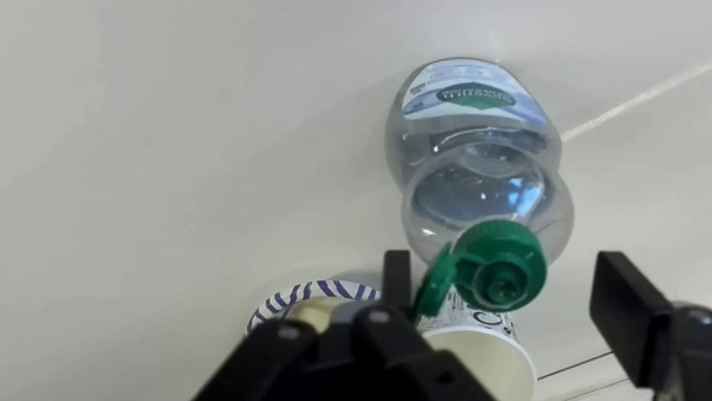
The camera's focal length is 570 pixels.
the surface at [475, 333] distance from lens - 30.6 cm
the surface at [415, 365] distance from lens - 9.7 cm
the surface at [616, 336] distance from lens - 14.5 cm
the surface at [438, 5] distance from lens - 35.0 cm
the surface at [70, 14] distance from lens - 38.0 cm
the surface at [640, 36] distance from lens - 34.3 cm
